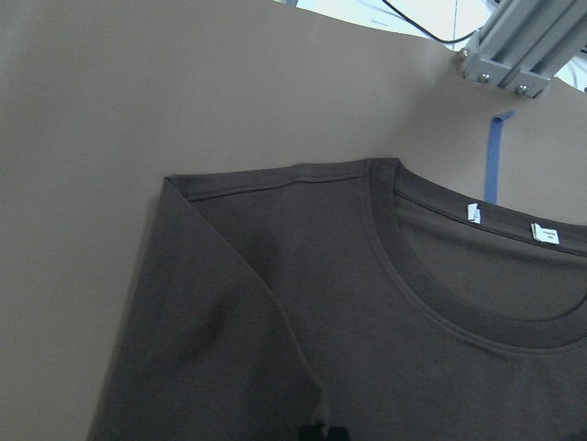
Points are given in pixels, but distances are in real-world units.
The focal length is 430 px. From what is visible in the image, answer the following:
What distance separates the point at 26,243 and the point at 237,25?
0.720 ft

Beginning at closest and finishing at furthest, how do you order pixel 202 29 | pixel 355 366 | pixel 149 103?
1. pixel 355 366
2. pixel 149 103
3. pixel 202 29

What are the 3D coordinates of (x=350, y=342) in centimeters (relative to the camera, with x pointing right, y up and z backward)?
(3.4, -7.1, -25.4)

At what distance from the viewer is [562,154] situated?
33.7cm

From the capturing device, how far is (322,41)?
34.3cm

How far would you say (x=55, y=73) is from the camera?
0.293 metres

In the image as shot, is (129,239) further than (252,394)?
Yes

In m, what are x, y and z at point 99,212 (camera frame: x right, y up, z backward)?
(-0.119, 0.006, -0.261)

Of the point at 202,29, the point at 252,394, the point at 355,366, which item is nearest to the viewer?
the point at 252,394

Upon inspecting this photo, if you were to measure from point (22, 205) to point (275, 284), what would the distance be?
6.27 inches

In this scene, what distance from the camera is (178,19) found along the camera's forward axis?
329mm

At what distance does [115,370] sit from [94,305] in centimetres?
3.8

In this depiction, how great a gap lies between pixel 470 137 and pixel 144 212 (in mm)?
245

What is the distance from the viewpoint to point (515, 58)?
32.0 centimetres

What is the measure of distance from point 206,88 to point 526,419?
29.9 cm

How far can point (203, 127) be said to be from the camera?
296mm

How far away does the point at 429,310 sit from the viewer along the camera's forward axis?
10.64 inches

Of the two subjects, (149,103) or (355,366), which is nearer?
(355,366)

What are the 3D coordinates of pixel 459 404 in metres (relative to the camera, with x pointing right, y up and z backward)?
(0.097, -0.107, -0.250)

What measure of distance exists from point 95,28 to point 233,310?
23.3 cm

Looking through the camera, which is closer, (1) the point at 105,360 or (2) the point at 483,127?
(1) the point at 105,360

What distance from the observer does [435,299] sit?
0.898 ft

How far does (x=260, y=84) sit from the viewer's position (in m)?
0.317
